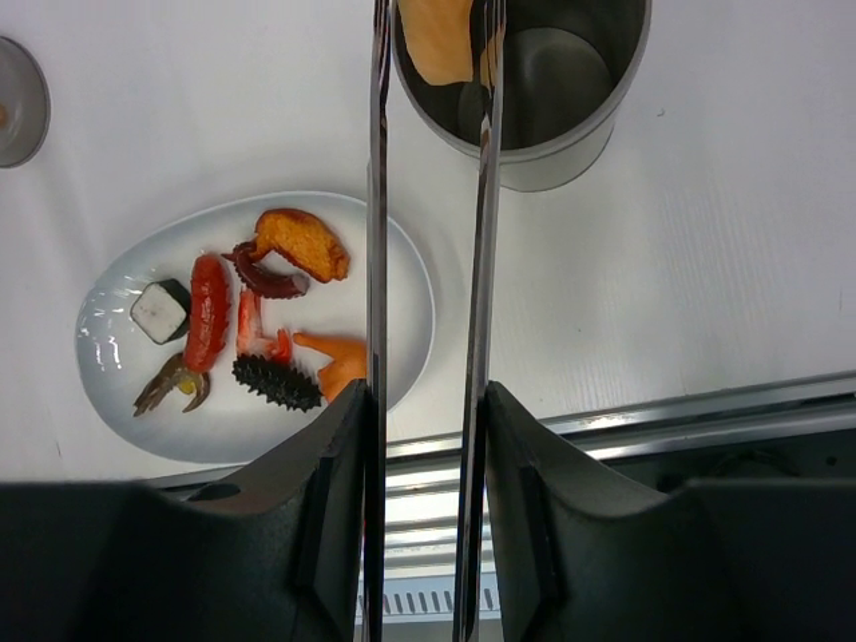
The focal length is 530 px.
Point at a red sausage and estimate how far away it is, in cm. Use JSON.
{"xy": [209, 281], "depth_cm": 39.6}
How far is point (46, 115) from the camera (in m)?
0.44
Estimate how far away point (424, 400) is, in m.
0.40
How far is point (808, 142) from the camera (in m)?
0.32
